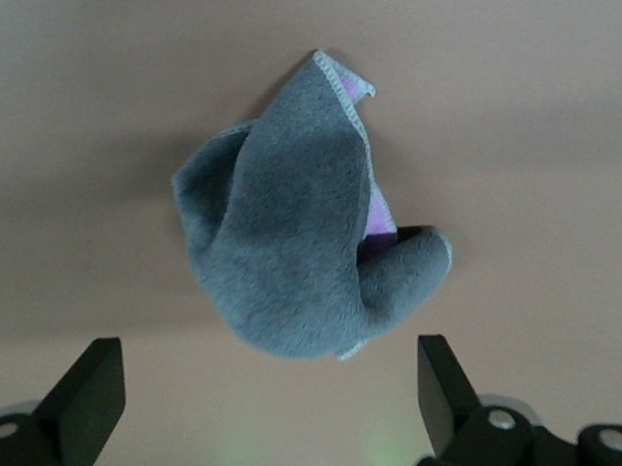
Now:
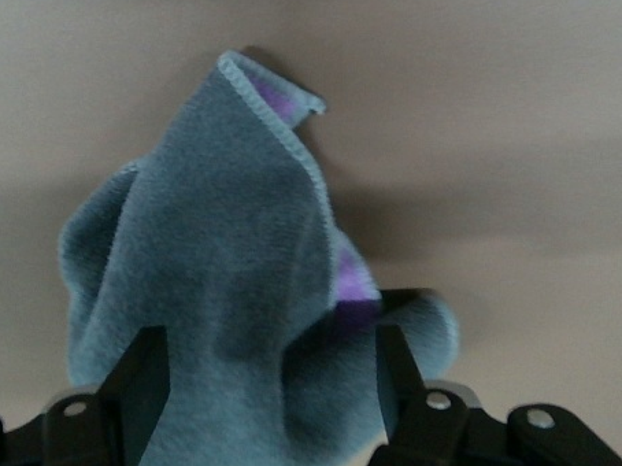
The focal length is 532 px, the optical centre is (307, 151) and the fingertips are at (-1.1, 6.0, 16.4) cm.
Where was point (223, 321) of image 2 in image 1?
[317, 230]
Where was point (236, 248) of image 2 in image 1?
[323, 183]
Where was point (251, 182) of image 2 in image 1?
[327, 141]
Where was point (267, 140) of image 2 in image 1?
[339, 112]
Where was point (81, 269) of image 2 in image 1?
[199, 203]
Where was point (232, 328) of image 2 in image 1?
[324, 234]
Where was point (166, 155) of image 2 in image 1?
[278, 119]
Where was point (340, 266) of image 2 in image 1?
[373, 207]
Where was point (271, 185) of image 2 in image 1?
[341, 143]
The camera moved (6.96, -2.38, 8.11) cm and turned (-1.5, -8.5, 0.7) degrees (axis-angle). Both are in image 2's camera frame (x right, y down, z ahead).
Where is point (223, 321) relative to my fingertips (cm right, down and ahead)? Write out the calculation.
Same point in image 1: (317, 230)
Lens distortion: small
Without the rotation = (317, 230) rotated by (1.5, 8.5, -0.7) degrees = (397, 216)
Parallax in x = 397 - 223 = 174 px
Pixels from centre = 397 - 307 = 90 px
Depth = (focal length * move right - pixels from centre * move ahead) / parallax = (532 * 6.96 - 90 * 8.11) / 174 = (3702.72 - 729.9) / 174 = 2972.82 / 174 = 17.1 cm
Right of the camera = (x - centre x) * depth / focal length = (223 - 307) * 17.1 / 532 = -2.7 cm
Down from the camera = (y - centre y) * depth / focal length = (321 - 151) * 17.1 / 532 = 5.5 cm
Offset = (right, down, depth) - fingertips = (-2.7, 5.5, 17.1) - (-1.1, 6.0, 16.4) = (-1.6, -0.5, 0.7) cm
Between the fingers? maybe
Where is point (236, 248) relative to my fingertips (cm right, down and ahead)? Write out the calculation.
Same point in image 1: (323, 183)
Lens distortion: small
Without the rotation = (323, 183) rotated by (1.5, 8.5, -0.7) degrees = (403, 169)
Parallax in x = 403 - 236 = 167 px
Pixels from centre = 403 - 307 = 96 px
Depth = (focal length * move right - pixels from centre * move ahead) / parallax = (532 * 6.96 - 96 * 8.11) / 167 = (3702.72 - 778.56) / 167 = 2924.16 / 167 = 17.5 cm
Right of the camera = (x - centre x) * depth / focal length = (236 - 307) * 17.5 / 532 = -2.3 cm
Down from the camera = (y - centre y) * depth / focal length = (248 - 151) * 17.5 / 532 = 3.2 cm
Offset = (right, down, depth) - fingertips = (-2.3, 3.2, 17.5) - (-1.1, 6.0, 16.4) = (-1.2, -2.8, 1.1) cm
Between the fingers? no
